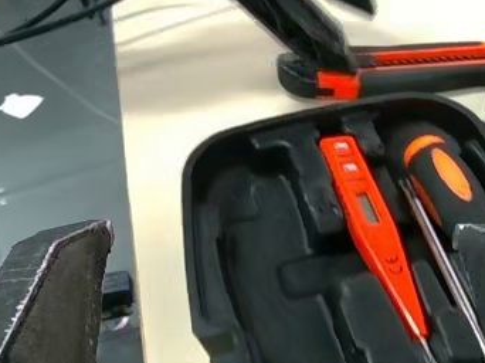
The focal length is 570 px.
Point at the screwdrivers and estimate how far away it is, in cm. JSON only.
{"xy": [375, 227], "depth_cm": 22.9}
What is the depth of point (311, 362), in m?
0.21
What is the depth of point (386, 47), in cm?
31.1
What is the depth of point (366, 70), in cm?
30.2
